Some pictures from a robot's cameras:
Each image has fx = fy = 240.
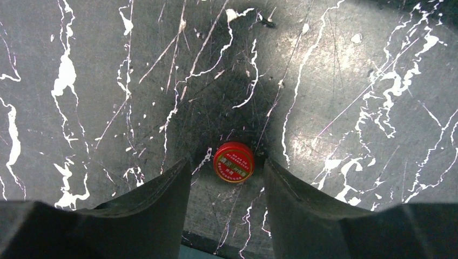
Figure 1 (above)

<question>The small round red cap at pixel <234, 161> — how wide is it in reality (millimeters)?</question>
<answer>25</answer>
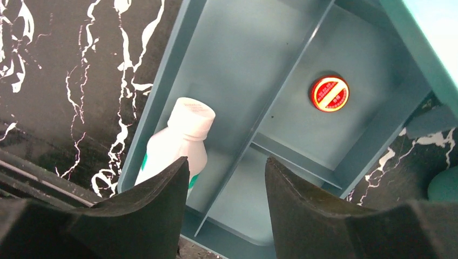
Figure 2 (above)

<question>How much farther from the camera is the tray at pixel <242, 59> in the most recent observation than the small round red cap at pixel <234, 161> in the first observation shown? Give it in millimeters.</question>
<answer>28</answer>
